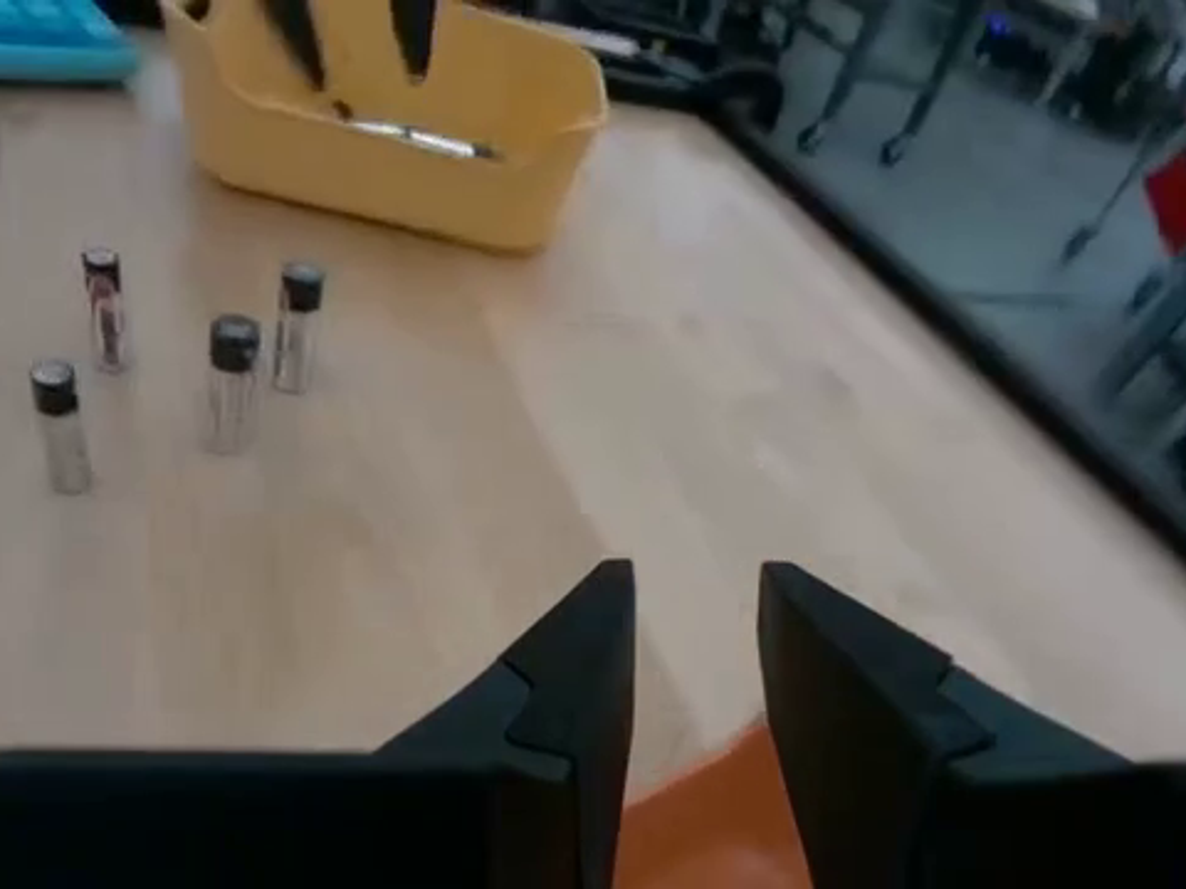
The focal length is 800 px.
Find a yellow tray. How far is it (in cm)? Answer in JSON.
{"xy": [507, 97], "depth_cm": 46.7}
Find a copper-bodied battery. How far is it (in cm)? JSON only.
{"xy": [102, 262], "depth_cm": 24.9}
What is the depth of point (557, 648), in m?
0.08
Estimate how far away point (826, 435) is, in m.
0.38
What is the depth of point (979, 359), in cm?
47.9
